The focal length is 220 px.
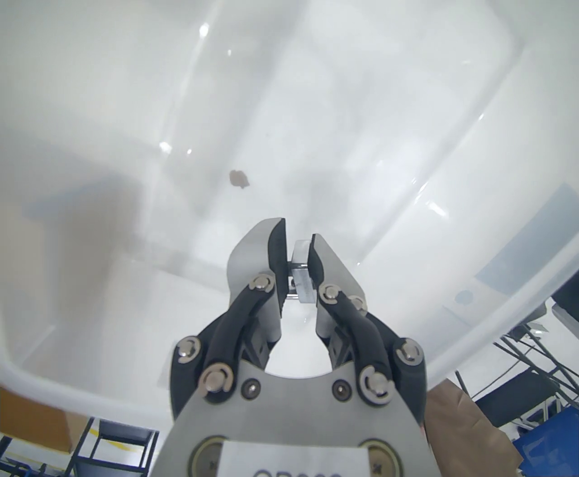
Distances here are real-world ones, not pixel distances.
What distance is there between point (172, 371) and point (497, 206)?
0.822ft

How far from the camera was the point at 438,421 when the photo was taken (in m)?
0.553

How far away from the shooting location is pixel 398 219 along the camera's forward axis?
0.170 meters

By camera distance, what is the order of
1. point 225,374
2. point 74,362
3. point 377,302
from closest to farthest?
point 225,374 → point 74,362 → point 377,302

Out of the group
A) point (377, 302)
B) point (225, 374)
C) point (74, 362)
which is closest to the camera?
point (225, 374)

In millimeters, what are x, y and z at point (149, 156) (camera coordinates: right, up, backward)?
(-84, 51, -129)

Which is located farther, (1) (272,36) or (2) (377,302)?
(2) (377,302)

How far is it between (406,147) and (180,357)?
173 mm

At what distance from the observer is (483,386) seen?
136.6cm

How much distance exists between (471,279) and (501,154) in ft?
0.393

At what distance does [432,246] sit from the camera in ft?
0.612

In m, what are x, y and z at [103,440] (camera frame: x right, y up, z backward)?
(-1.357, -1.484, -1.429)

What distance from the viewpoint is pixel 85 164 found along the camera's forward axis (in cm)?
12.4

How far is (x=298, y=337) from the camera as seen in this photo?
0.219 m

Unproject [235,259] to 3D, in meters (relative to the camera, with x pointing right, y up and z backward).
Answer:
(-0.024, -0.010, -0.104)

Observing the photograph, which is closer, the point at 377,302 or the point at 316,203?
the point at 316,203

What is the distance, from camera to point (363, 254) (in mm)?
183

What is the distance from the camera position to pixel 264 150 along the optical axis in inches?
5.37

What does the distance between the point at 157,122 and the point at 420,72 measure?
15.9 centimetres

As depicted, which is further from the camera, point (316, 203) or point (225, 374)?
point (316, 203)

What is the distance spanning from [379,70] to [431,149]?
0.211 feet

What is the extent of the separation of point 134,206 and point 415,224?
0.208 meters

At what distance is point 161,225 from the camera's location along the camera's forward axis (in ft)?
0.499
